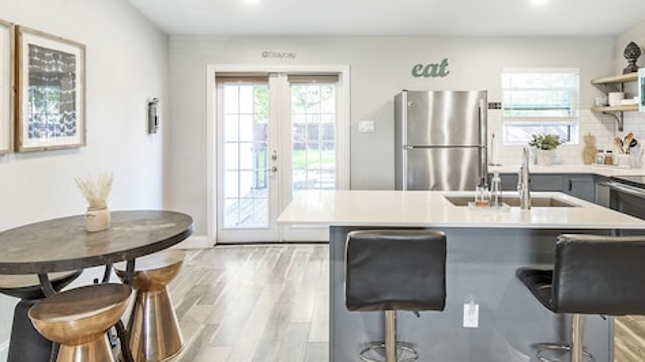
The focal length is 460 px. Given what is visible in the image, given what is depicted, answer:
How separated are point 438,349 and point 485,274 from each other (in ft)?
1.52

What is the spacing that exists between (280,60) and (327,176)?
1.39m

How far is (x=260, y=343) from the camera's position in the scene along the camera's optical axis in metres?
2.90

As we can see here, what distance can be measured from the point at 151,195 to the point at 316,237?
182 cm

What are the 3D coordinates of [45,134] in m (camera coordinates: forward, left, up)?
(2.97, 1.70, 0.29)

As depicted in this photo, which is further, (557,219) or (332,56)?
(332,56)

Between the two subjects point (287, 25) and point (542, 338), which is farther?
point (287, 25)

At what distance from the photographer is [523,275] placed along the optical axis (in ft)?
7.16

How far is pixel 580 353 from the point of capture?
2.01 m

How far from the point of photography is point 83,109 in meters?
3.38

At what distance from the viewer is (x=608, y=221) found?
2097 millimetres

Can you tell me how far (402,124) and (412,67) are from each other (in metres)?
0.87

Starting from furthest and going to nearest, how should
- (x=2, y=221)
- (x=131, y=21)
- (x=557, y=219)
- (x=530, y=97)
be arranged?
(x=530, y=97)
(x=131, y=21)
(x=2, y=221)
(x=557, y=219)

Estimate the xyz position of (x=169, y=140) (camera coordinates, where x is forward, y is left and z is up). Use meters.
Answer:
(5.21, 1.67, 0.44)

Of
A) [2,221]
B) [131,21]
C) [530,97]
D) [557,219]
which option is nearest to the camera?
[557,219]

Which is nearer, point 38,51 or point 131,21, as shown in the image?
point 38,51

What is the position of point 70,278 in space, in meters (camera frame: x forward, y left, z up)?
(2.46, 1.28, -0.49)

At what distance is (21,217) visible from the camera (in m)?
2.76

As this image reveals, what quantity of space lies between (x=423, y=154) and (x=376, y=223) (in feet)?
8.17

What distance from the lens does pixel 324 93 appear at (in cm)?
525

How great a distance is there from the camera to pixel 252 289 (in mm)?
3887

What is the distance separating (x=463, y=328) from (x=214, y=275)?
2.53 meters

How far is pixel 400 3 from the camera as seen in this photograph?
4076 mm
